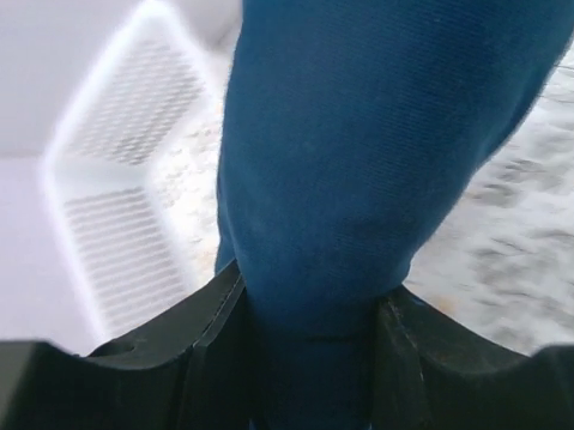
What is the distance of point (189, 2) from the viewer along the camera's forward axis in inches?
16.95

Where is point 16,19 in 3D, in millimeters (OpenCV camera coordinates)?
(-211, -153, 372)

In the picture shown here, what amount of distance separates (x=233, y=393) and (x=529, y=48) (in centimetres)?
8.6

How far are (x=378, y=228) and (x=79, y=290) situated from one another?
0.432 m

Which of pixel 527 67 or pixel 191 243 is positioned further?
pixel 191 243

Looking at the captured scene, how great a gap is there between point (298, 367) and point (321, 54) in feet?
0.230

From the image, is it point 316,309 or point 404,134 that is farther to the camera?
point 316,309

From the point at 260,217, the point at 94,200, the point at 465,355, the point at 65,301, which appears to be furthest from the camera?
the point at 94,200

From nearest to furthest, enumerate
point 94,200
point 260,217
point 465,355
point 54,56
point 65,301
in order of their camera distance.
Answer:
point 465,355 → point 260,217 → point 54,56 → point 65,301 → point 94,200

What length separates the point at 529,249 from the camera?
0.308 m

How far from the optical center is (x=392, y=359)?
85 mm

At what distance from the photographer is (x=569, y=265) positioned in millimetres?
294

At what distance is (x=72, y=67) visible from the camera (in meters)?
0.441

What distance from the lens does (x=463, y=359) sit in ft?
0.213

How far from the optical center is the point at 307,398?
113 millimetres

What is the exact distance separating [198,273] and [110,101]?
0.198 metres

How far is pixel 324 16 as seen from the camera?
0.242 ft

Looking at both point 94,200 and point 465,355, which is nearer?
point 465,355

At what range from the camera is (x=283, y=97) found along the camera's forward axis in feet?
0.268

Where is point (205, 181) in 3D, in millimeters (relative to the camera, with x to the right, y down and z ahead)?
(-85, -35, 499)

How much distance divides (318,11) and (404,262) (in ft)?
0.172

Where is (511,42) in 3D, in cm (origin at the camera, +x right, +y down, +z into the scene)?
(3.5, -2.7, 7.1)
